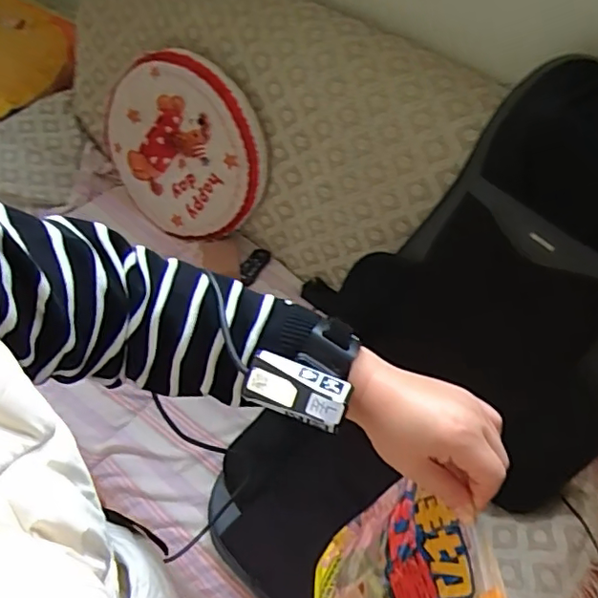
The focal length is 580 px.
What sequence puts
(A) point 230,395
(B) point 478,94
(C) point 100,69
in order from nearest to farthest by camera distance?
(A) point 230,395
(B) point 478,94
(C) point 100,69

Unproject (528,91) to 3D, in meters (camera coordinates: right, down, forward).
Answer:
(0.300, -0.271, 0.753)

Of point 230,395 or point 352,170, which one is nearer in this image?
point 230,395

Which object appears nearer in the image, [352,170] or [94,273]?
[94,273]

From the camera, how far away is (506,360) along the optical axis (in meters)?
0.86

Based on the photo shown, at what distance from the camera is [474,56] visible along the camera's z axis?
0.99 m

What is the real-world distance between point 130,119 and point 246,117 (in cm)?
25.2

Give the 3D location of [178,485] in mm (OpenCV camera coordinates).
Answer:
(-206, 318, 984)

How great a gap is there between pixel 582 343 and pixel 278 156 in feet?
2.06

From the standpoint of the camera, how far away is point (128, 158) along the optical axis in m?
1.22

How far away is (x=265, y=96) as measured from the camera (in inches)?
41.95

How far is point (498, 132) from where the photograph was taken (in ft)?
2.61

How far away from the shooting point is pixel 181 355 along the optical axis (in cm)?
40.9

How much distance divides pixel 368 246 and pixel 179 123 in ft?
1.44

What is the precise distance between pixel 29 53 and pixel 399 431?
1394 millimetres

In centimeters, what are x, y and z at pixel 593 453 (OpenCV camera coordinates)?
(42.0, 22.0, 82.4)

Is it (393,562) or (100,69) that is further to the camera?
(100,69)

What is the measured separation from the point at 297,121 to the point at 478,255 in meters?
0.42

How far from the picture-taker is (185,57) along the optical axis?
1.07 metres

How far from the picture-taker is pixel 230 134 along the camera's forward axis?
1.09 metres

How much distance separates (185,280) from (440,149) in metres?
0.66

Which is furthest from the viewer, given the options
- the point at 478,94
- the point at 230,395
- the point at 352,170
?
the point at 352,170

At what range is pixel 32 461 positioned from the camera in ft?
0.86
